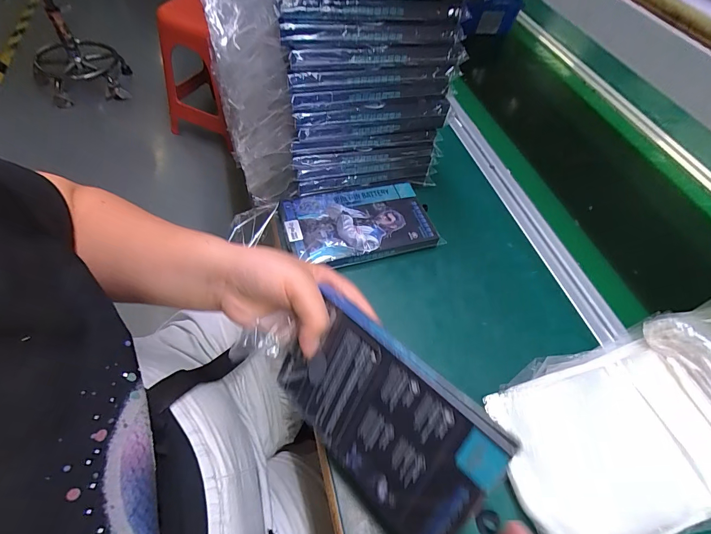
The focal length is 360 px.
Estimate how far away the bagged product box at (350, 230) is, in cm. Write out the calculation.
Edges: (283, 236), (426, 211)
Physical span ≈ 16.8 cm
Apparent span = √((426 - 283)² + (236 - 211)²) = 145 px
Distance = focal length × physical span / apparent span = 360 × 16.8 / 145 = 41.7 cm
